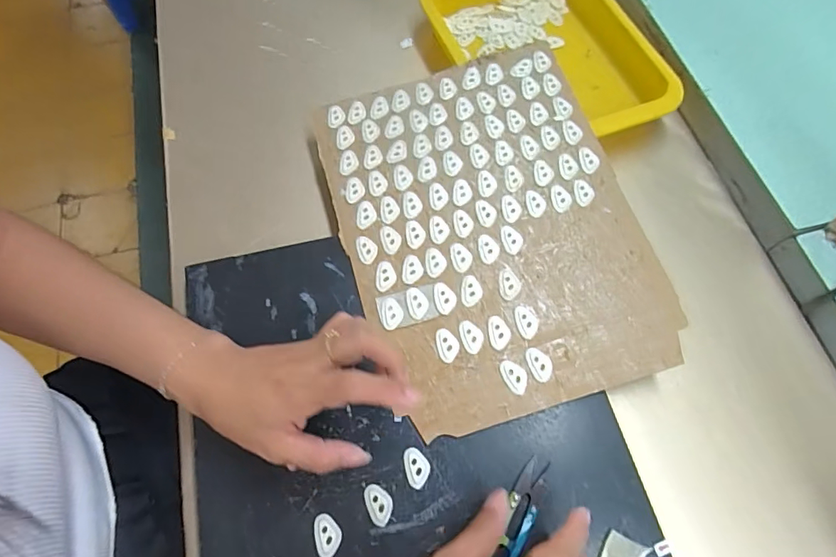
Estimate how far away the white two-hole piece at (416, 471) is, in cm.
32.5
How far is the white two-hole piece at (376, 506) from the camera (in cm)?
31.5
